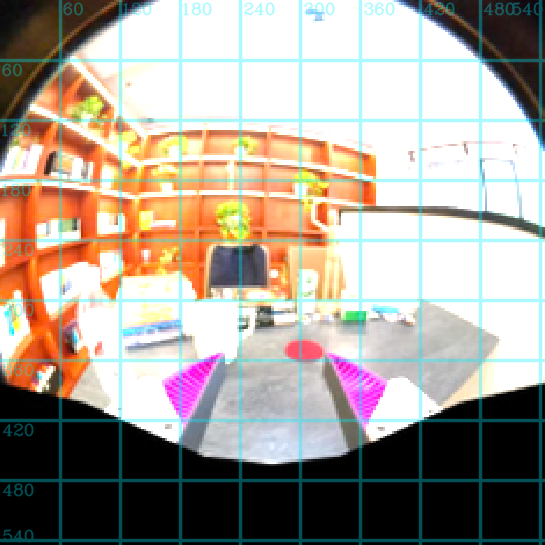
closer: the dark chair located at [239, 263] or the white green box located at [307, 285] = the white green box
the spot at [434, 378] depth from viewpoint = 30.2 centimeters
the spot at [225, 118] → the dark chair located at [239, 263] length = 208.3 centimeters
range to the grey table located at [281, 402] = 29.9 centimeters
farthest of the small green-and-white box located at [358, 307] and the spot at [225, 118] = the spot at [225, 118]
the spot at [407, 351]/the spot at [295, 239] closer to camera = the spot at [407, 351]
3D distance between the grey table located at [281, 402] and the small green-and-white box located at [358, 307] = 39.5 centimeters
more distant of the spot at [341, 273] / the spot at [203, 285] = the spot at [203, 285]
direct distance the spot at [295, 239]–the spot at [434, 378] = 253.4 centimeters
